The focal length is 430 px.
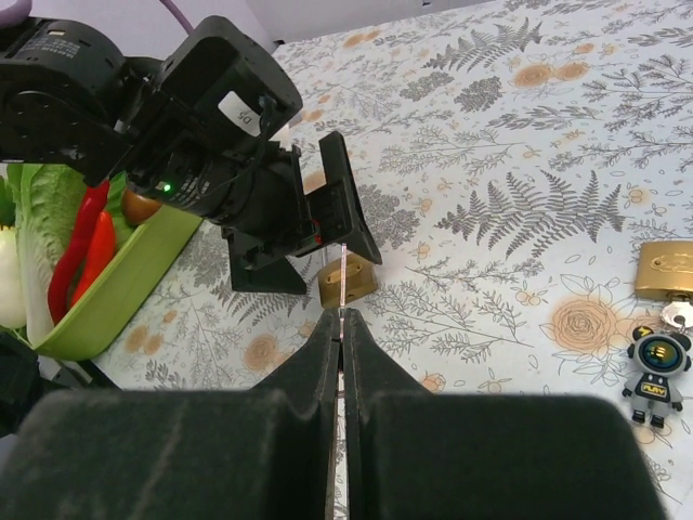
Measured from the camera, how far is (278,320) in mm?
444

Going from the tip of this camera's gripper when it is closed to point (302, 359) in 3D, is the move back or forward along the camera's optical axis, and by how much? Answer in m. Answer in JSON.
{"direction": "back", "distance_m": 0.052}

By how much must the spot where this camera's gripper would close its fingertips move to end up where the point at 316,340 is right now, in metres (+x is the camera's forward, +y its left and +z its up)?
(-0.038, 0.007, -0.001)

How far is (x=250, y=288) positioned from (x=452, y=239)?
0.629 feet

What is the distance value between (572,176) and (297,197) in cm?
24.5

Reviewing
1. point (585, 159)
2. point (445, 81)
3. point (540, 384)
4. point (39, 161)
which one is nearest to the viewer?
point (39, 161)

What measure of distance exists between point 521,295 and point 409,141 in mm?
255

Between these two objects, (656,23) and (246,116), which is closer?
(246,116)

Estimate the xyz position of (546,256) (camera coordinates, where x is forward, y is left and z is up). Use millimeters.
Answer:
(344, -162, 7)

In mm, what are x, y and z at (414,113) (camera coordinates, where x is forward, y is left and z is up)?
(543, -86, 194)

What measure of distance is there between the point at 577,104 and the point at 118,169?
41.7cm

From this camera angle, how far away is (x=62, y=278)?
1.665ft

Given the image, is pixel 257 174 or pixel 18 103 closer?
pixel 18 103

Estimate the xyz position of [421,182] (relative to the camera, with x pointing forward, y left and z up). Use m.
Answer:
(0.462, -0.081, 0.089)

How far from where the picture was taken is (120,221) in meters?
0.545

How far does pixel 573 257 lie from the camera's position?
33.3cm

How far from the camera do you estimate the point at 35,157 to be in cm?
23.6

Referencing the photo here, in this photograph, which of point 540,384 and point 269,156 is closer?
point 540,384

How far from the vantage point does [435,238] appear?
1.339 ft

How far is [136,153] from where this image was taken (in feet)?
0.857

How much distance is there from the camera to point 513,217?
38.1 centimetres

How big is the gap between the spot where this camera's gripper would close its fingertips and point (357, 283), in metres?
0.252

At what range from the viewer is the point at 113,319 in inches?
21.43

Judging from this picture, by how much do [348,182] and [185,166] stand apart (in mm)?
125

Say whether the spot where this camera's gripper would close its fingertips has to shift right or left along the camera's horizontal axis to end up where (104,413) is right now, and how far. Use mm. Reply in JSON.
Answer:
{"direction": "left", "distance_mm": 18}

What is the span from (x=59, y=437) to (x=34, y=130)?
25.3cm

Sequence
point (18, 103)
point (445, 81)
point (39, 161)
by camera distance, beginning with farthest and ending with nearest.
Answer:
point (445, 81) > point (39, 161) > point (18, 103)
